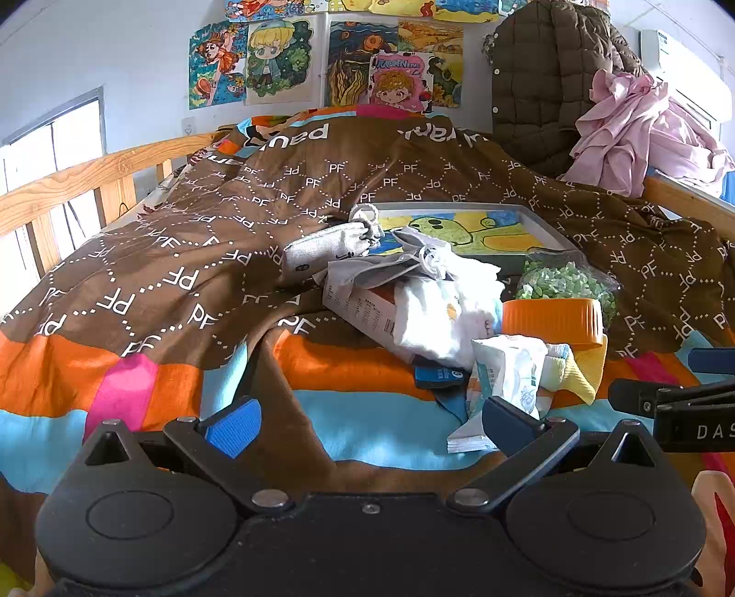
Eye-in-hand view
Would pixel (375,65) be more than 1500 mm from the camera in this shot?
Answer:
No
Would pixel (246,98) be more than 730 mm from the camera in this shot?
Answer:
Yes
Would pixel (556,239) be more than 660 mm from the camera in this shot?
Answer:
No
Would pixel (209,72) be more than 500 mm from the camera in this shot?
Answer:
Yes
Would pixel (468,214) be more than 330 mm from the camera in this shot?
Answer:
Yes
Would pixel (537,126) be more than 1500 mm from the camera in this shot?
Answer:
No
